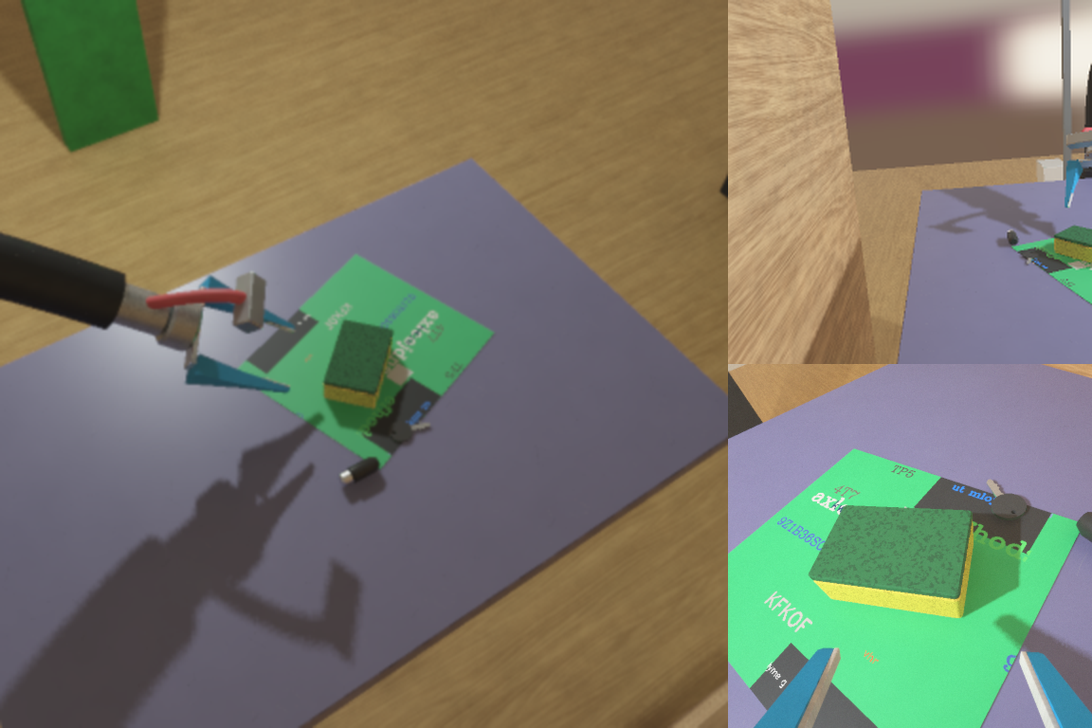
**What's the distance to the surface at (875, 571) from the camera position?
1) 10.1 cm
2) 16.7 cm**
2) 16.7 cm

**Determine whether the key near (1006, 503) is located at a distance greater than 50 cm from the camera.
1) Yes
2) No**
2) No

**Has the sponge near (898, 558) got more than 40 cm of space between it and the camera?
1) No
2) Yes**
1) No

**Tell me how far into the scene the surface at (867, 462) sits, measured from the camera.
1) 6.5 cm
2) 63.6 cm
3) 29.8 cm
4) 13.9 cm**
3) 29.8 cm

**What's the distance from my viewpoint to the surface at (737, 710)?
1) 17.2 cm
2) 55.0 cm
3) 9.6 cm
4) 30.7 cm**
1) 17.2 cm

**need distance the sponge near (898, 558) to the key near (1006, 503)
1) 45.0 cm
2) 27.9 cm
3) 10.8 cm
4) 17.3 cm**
3) 10.8 cm

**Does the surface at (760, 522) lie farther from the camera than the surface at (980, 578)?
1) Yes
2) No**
1) Yes

